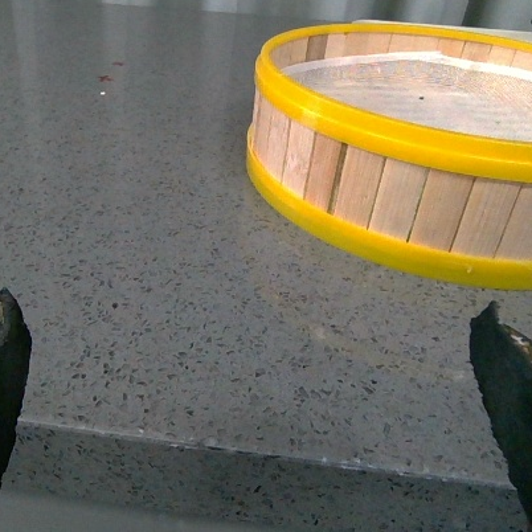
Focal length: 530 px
Counting only the direction the gripper points, the basket at pixel (465,207) is ahead of the jaw tips by 0.111 m.
The lateral correction needed for the basket at pixel (465,207) is to the right.
